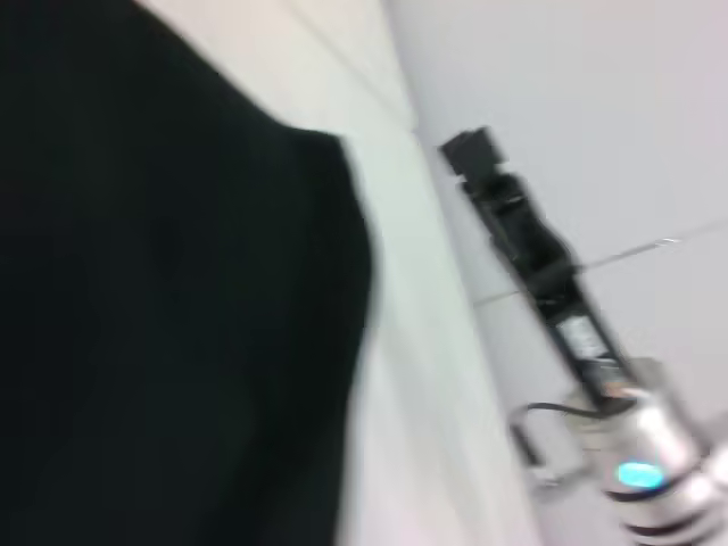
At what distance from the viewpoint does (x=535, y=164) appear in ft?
2.287

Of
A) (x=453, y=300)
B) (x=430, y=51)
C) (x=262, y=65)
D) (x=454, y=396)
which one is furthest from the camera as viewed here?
(x=430, y=51)

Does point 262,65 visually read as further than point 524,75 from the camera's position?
No

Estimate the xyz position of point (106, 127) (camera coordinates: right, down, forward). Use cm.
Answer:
(-8.0, -4.7, 22.3)

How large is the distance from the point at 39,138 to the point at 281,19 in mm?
260

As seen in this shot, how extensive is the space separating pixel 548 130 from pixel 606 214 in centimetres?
10.1

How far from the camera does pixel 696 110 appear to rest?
0.644 m

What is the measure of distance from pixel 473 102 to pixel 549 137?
0.284ft

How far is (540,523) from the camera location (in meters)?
0.633

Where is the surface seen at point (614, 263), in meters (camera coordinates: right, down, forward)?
(0.248, -0.013, 0.670)

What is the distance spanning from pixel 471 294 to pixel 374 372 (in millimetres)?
356

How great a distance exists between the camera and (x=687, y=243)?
25.45 inches

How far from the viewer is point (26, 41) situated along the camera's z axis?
202mm

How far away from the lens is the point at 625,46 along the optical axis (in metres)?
0.666

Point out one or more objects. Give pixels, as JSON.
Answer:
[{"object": "black shirt", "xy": [159, 286]}]

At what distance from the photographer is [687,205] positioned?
2.121ft

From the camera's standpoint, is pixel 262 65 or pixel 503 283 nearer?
pixel 262 65

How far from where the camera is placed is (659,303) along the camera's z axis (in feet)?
2.150
